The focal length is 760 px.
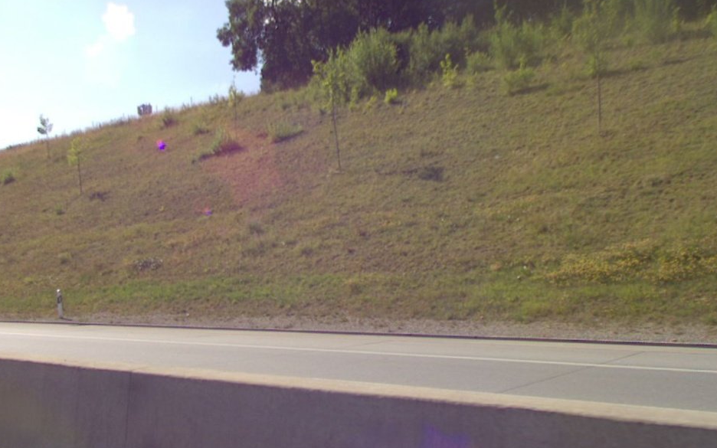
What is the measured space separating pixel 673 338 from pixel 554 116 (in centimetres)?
1899

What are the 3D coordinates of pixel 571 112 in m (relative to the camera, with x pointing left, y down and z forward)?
(-8.47, -4.36, 32.92)

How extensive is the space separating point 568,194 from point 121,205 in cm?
2751

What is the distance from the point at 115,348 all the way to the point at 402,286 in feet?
30.0

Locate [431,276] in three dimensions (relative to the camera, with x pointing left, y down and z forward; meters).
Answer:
(-2.01, 1.47, 22.15)

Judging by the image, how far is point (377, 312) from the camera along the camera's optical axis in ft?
68.2

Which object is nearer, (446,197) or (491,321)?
(491,321)

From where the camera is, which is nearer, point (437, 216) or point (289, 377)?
point (289, 377)

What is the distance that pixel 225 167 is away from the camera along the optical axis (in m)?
44.0

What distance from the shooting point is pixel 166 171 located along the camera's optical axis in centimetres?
4791

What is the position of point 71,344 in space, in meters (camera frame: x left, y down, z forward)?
(6.50, 2.65, 16.51)

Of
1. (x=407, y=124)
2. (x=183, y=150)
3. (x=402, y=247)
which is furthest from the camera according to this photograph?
(x=183, y=150)

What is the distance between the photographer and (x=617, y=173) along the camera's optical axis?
82.8ft

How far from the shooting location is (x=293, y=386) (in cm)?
923

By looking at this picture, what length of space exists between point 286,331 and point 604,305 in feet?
25.3

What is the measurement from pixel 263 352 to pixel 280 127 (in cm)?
3268

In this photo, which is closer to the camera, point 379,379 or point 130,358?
point 379,379

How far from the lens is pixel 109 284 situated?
99.4 ft

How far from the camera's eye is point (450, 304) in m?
20.2

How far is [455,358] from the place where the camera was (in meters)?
12.8

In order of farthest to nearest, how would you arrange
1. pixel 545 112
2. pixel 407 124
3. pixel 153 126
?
pixel 153 126 > pixel 407 124 > pixel 545 112

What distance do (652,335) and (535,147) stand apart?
585 inches

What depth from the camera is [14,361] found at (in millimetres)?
12882
